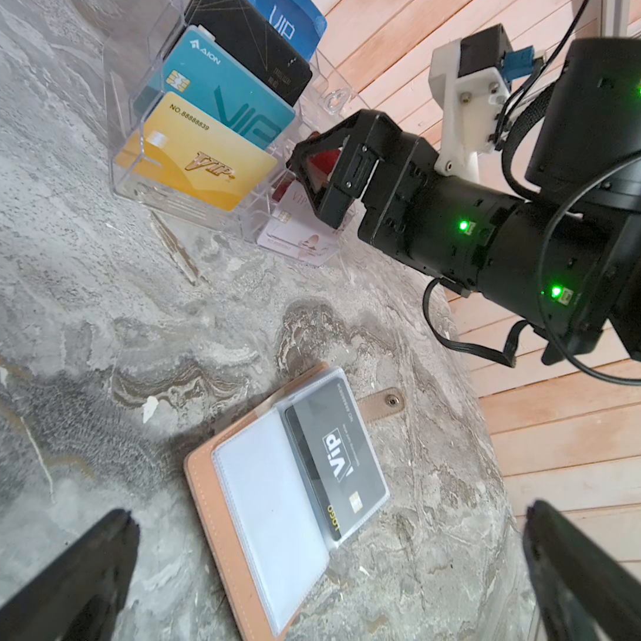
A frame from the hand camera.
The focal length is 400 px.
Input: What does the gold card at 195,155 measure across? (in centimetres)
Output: 5.1
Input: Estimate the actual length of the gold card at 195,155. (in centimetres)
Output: 7.8
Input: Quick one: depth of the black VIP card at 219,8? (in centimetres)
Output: 20.1
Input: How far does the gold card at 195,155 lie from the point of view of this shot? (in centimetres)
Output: 23.8
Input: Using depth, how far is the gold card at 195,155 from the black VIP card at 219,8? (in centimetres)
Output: 7.3
